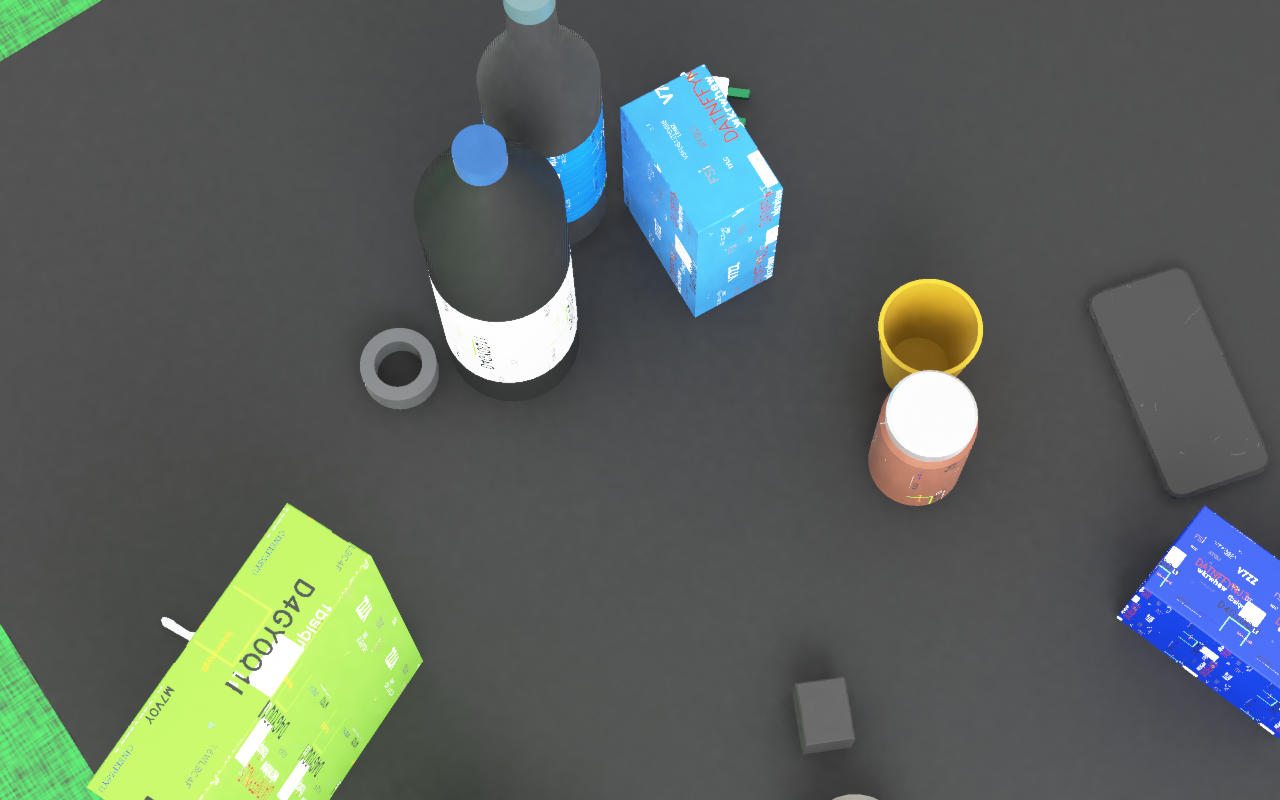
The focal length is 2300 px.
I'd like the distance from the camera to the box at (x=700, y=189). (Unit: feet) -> Approximately 4.7 ft.
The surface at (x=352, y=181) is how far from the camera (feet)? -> Approximately 5.2 ft.
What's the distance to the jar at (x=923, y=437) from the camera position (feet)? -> Approximately 4.6 ft.
